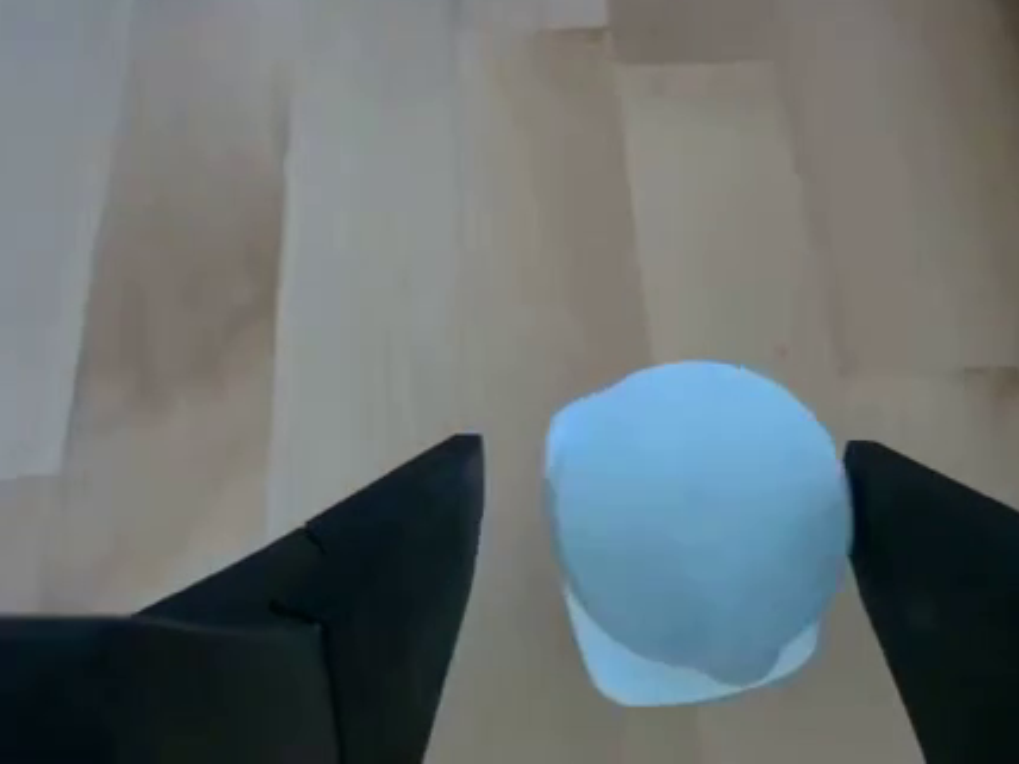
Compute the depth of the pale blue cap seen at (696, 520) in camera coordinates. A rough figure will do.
~100 mm
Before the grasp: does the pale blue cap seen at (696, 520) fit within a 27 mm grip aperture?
no
